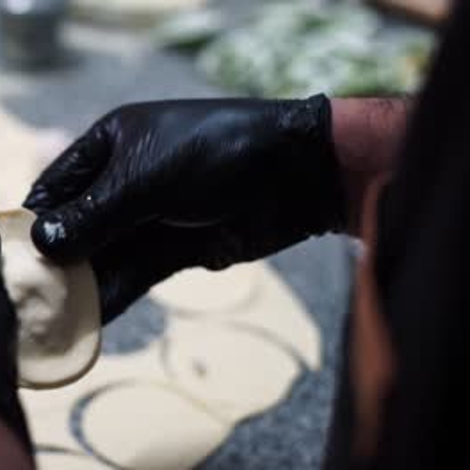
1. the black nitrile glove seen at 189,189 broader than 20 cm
no
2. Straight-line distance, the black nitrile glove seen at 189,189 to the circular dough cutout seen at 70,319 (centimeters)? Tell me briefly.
About 9 cm, straight-line.
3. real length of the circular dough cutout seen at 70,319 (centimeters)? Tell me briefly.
Roughly 9 cm at its longest.
